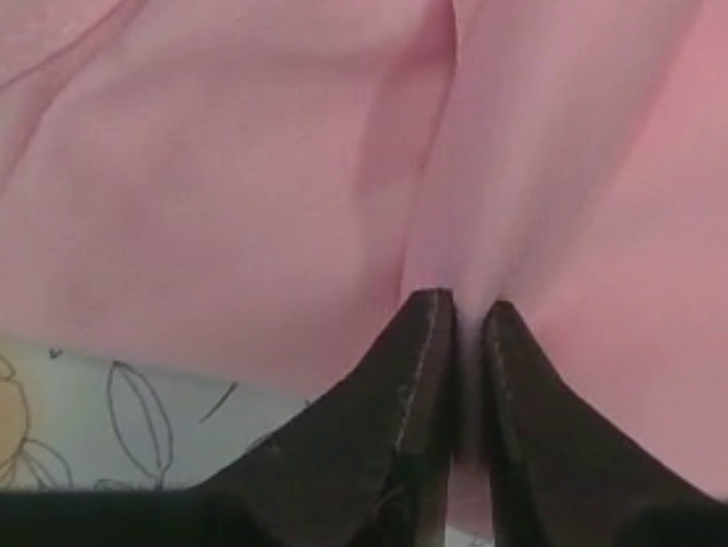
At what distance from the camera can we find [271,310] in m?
0.17

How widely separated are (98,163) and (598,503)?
11.1 centimetres

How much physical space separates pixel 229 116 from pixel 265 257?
2.4cm

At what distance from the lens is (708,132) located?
0.17 m

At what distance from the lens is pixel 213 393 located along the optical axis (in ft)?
0.58

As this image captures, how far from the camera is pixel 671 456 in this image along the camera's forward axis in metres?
0.18

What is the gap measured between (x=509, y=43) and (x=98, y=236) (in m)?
0.07

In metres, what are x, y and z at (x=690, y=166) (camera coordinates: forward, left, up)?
(0.171, -0.056, 0.018)

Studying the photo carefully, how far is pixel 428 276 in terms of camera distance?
0.562ft

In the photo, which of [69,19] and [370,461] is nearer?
[370,461]

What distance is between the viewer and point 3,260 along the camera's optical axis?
0.551ft

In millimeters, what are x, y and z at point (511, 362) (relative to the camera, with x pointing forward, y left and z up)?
(117, -17, -10)

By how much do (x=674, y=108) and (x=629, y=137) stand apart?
10mm

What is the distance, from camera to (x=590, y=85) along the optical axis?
15.6 centimetres

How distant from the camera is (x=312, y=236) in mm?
171

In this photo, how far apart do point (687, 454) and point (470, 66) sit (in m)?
0.08

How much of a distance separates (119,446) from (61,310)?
0.03m

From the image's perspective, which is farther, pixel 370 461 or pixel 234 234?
pixel 234 234

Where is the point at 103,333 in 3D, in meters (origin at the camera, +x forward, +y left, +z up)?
(0.172, 0.042, -0.009)

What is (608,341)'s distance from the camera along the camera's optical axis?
0.18m

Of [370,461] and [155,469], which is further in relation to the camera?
[155,469]
